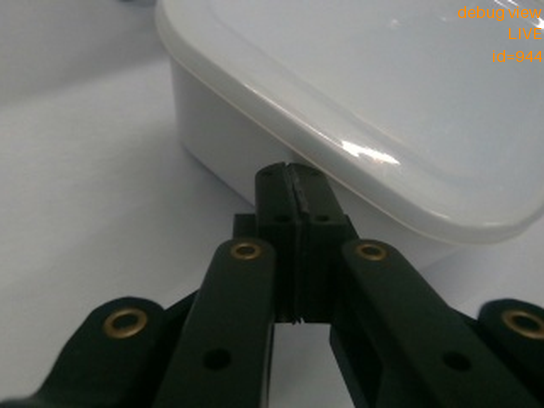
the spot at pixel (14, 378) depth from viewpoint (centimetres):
10.7
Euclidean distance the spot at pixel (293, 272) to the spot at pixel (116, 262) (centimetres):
7.4
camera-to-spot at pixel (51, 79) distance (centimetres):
15.9
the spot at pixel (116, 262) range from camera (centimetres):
12.7
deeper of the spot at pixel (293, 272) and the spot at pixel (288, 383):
spot at pixel (288, 383)
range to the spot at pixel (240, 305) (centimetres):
6.2
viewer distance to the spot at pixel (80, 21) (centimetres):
17.7
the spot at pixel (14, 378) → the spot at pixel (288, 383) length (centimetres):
8.3
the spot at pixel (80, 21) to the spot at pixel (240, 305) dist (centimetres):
18.0
